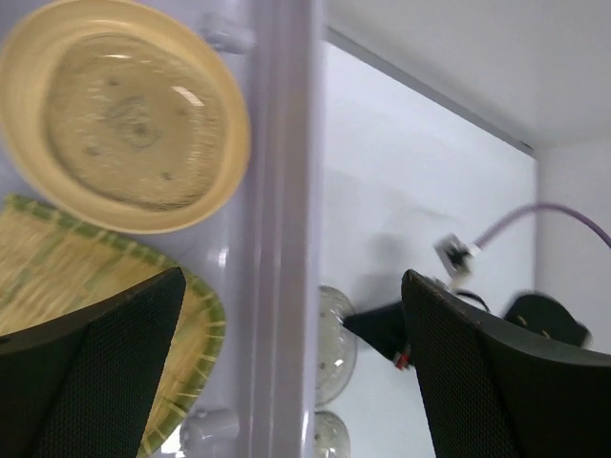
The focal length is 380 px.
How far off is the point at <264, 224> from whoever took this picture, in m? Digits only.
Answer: 0.367
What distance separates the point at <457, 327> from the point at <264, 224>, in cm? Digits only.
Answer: 28.8
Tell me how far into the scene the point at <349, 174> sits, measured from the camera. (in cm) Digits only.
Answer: 51.0
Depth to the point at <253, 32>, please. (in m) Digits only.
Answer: 0.393
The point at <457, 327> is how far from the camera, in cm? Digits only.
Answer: 9.1
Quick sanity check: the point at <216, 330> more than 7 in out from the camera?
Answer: yes
